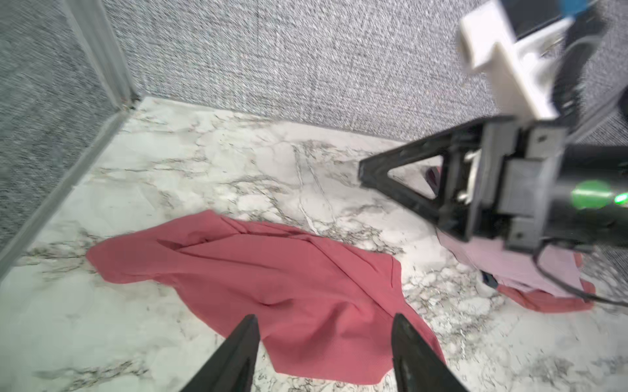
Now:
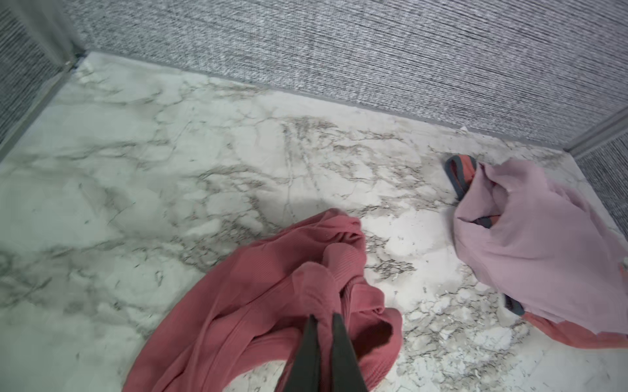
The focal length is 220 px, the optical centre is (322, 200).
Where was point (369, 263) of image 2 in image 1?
[367, 247]
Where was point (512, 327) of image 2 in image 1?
[490, 298]
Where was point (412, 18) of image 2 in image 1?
[389, 66]
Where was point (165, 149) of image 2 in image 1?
[203, 164]
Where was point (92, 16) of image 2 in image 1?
[149, 71]
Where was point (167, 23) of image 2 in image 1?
[205, 74]
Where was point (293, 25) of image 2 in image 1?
[300, 73]
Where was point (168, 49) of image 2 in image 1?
[203, 93]
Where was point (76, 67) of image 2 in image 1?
[134, 107]
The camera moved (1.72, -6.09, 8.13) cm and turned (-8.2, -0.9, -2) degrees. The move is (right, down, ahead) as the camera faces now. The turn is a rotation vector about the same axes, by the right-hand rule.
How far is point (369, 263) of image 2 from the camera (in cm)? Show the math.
Same point in image 1: (367, 247)
Lens distortion: small
With the camera's turn undone = (367, 247) rotated by (8.2, 0.9, 2) degrees = (369, 217)
Shift in y = 217 − 263 = -46 px
Pixels from centre = 217 − 200 = 17 px
Depth = (focal length × move down − pixels from centre × move ahead) / shift = (220 × (-6.09) − 17 × 8.13) / (-46) = (-1339.8 − 138.21) / (-46) = -1478.01 / (-46) = 32.1 cm
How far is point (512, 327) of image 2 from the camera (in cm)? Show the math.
Same point in image 1: (490, 298)
Lens distortion: small, but non-square pixels can throw off triangulation
Depth by eye ≈ 32.9 cm
